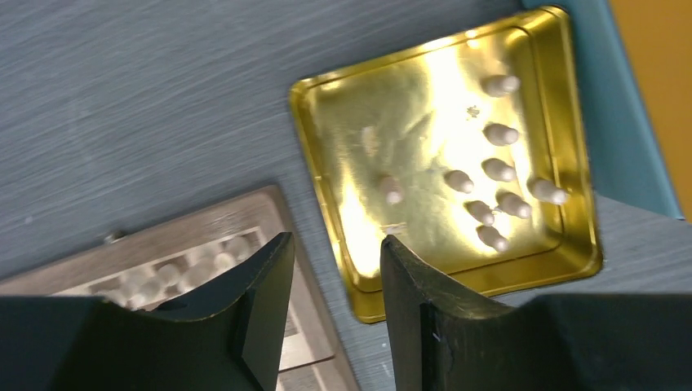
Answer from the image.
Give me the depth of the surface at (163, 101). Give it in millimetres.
274 mm
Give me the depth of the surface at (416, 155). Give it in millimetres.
267 mm
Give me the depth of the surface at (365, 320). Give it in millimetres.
244 mm
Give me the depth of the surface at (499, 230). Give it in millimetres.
274 mm
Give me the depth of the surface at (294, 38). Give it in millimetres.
258 mm
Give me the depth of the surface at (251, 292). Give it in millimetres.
83 mm
